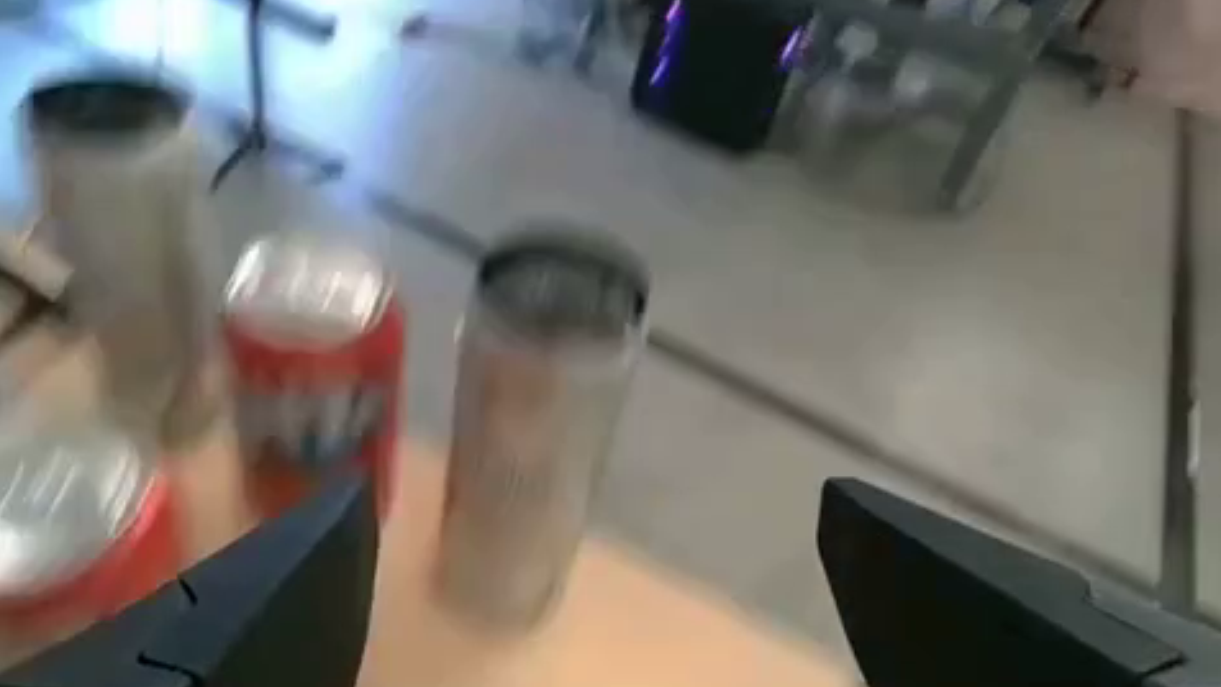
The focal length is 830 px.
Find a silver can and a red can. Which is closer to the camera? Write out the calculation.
Silver can: pixel (552, 339), depth ≈ 23.9 cm
Red can: pixel (311, 308), depth ≈ 27.6 cm
Comparison: 23.9 < 27.6
Answer: silver can
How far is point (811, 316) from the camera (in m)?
2.27
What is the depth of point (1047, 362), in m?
2.29
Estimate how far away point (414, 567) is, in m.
0.35
